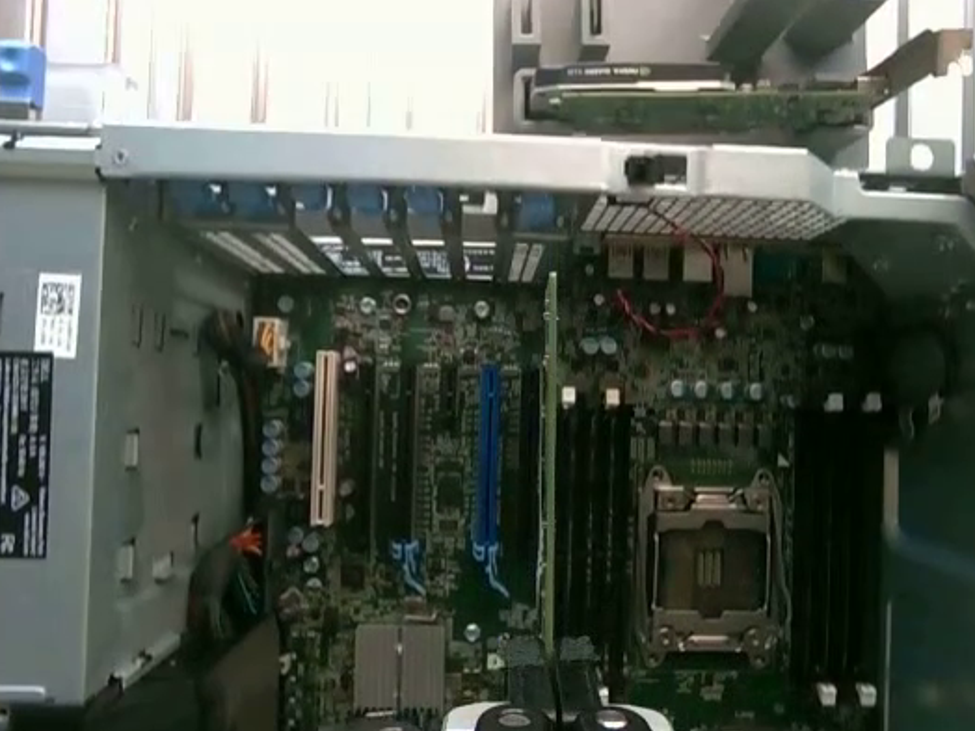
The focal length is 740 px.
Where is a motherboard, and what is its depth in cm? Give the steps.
Location: (620, 454)
Edges: (259, 490), (879, 502)
Size in the image = √((879 - 259)² + (502 - 490)²) = 620 px
Actual size ≈ 31.9 cm
Distance = focal length × actual size / size in the image = 740 × 31.9 / 620 = 38.1 cm
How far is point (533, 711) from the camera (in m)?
0.11
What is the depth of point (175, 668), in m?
0.26
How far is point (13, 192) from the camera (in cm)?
22.6
